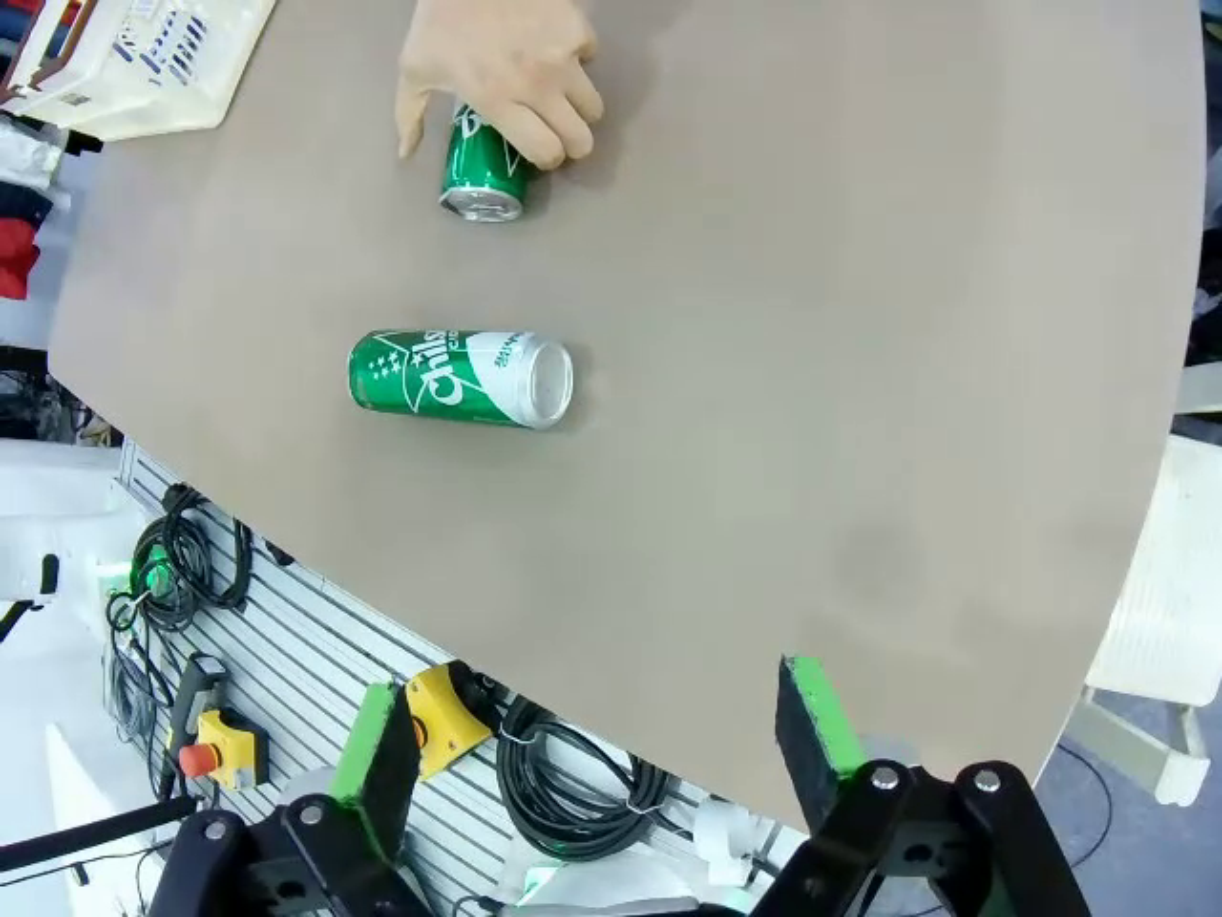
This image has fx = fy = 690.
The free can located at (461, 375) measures 0.050 m across.
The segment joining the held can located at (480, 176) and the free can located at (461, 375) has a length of 0.116 m.
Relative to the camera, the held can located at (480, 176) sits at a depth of 0.362 m.
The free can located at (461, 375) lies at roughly 0.359 m from the camera.
